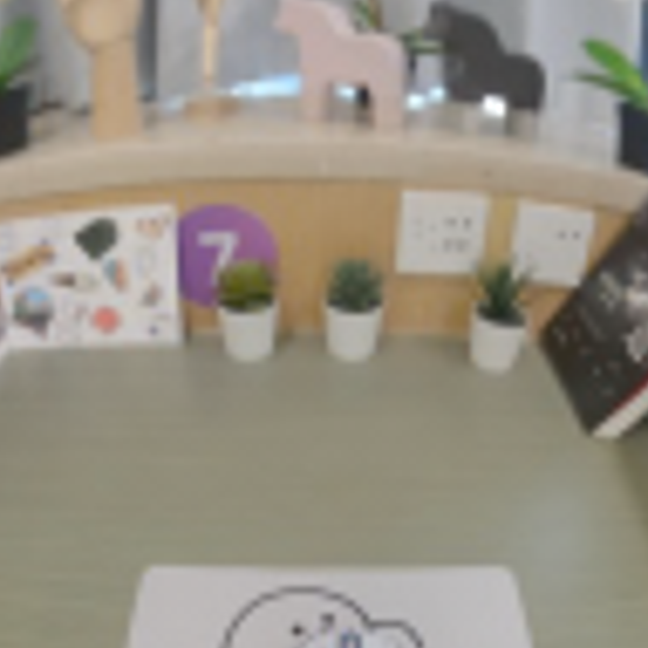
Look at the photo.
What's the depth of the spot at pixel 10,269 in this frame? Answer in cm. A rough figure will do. 59
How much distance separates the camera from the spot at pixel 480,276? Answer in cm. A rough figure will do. 59
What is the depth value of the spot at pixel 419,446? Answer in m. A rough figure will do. 0.50
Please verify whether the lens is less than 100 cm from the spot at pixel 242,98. yes
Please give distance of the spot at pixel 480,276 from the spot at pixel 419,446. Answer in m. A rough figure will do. 0.19
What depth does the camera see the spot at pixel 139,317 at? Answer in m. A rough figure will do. 0.62
